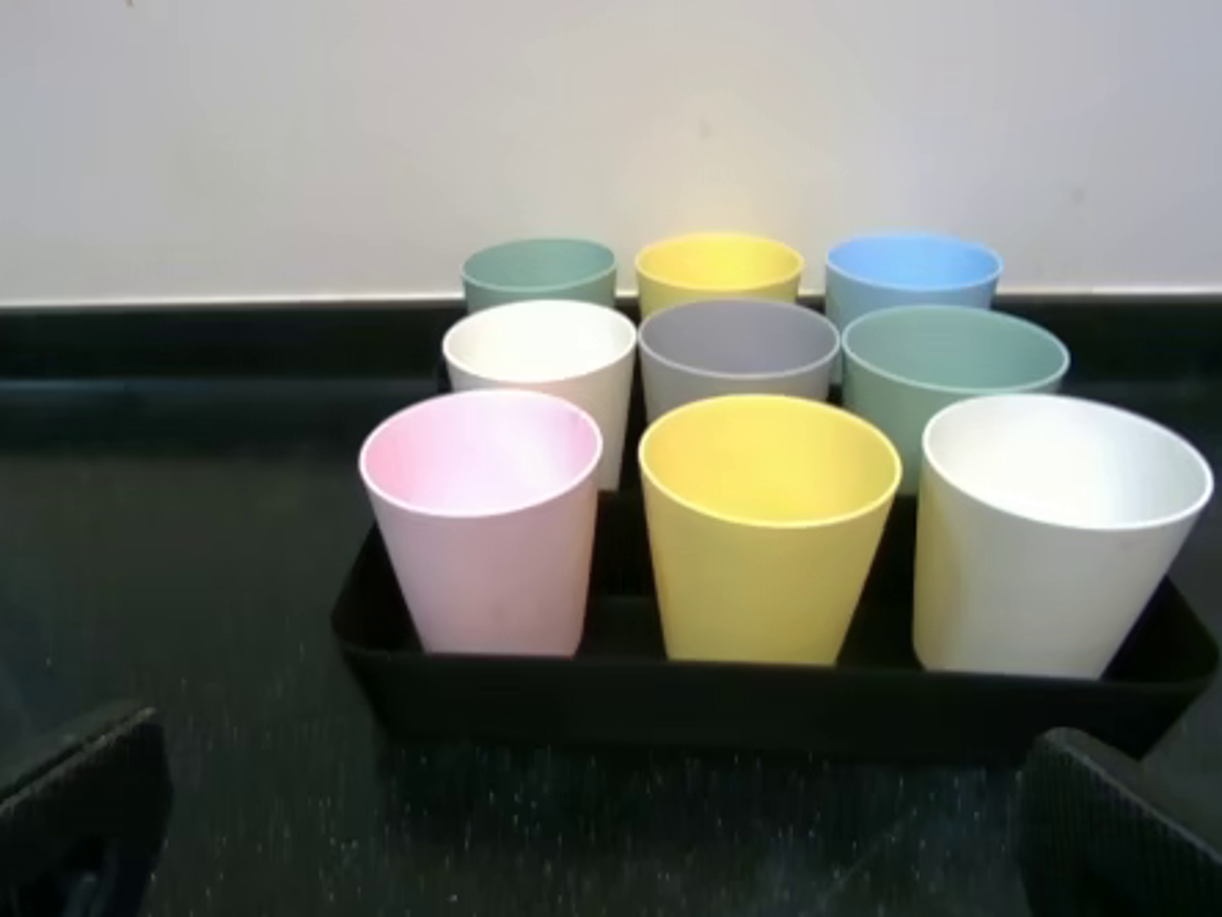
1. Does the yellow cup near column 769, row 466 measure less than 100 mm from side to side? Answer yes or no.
yes
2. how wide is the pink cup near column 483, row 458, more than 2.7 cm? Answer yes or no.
yes
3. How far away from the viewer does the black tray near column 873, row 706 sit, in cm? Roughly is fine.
about 25 cm
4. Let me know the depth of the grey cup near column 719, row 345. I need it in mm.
about 362 mm
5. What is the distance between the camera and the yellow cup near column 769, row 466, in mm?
about 293 mm
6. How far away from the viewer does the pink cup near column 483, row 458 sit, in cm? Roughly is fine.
about 30 cm
